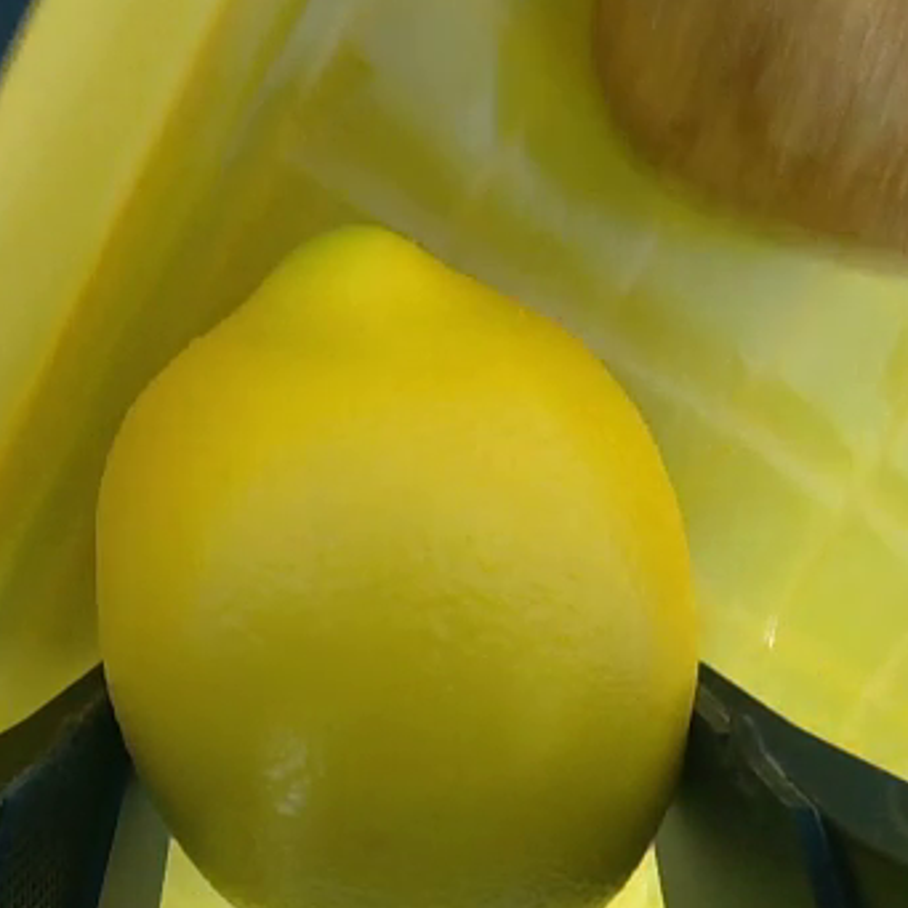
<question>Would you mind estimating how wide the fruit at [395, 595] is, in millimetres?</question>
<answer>64mm</answer>
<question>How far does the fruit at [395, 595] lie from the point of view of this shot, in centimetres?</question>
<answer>9.5cm</answer>
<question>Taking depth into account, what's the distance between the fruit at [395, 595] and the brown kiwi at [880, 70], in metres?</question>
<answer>0.072m</answer>
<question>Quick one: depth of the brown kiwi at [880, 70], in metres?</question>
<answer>0.105m</answer>
